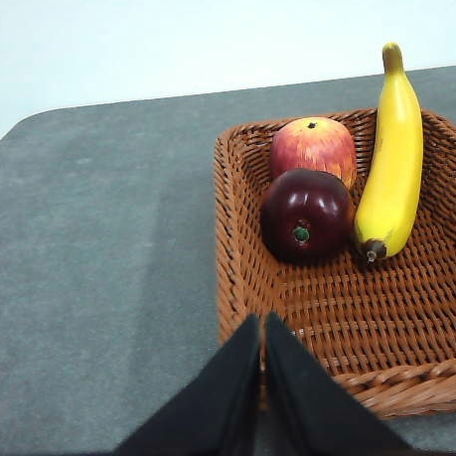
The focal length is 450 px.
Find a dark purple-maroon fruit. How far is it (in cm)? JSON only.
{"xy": [307, 212], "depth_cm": 29.0}
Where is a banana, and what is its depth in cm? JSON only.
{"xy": [386, 212], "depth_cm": 29.6}
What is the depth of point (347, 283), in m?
0.302
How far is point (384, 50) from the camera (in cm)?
36.5
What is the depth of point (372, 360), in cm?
24.9
